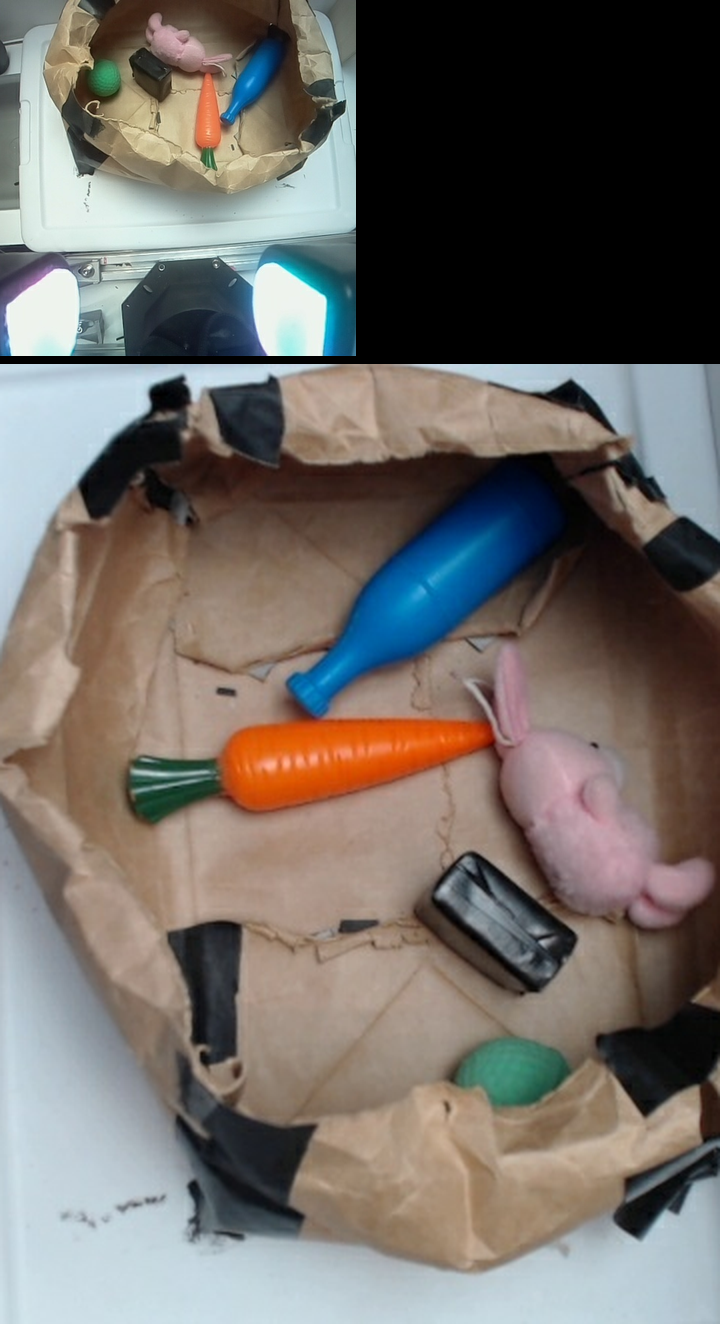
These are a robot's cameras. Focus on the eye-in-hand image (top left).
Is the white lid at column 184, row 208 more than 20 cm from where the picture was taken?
yes
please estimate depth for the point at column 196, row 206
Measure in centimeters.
28.9 cm
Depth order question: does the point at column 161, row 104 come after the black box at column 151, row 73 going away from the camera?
yes
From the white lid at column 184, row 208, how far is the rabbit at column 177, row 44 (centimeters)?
18.6 cm
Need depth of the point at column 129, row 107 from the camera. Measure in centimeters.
29.5 cm
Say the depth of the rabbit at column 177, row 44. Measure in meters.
0.268 m
